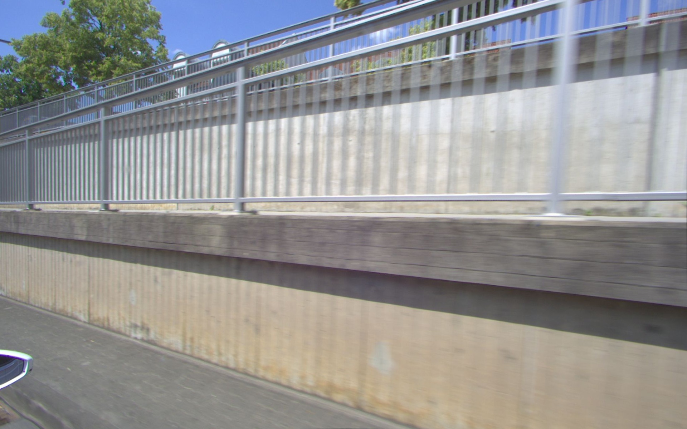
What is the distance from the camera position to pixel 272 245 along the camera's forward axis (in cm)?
267

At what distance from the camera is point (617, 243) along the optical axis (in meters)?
1.59

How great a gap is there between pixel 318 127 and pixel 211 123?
3.99 feet

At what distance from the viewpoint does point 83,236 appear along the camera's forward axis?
14.1 ft

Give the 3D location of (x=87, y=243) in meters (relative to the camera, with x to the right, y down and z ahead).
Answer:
(-3.29, 0.28, 4.52)

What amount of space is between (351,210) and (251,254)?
3.95 meters

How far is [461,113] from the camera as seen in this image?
2.13 m

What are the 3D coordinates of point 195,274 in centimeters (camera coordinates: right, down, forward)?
(-141, 49, 334)

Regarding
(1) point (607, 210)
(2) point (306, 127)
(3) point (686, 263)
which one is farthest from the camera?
(1) point (607, 210)

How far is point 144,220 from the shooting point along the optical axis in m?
3.62

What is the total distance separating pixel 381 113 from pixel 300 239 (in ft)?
3.36

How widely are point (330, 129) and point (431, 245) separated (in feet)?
3.69

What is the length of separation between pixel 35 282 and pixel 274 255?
508 cm

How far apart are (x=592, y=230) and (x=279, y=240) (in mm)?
1926

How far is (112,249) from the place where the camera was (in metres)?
4.18

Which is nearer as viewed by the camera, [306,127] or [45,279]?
[306,127]

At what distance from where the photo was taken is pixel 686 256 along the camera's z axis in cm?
148

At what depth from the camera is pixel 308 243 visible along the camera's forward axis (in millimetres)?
2513

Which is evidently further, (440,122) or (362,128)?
(362,128)

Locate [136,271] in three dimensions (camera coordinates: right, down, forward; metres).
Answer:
(-2.28, 0.54, 3.88)

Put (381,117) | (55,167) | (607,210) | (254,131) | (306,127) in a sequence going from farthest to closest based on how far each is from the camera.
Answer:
1. (55,167)
2. (607,210)
3. (254,131)
4. (306,127)
5. (381,117)

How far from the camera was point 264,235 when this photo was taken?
273cm

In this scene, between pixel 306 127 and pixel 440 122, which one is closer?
pixel 440 122
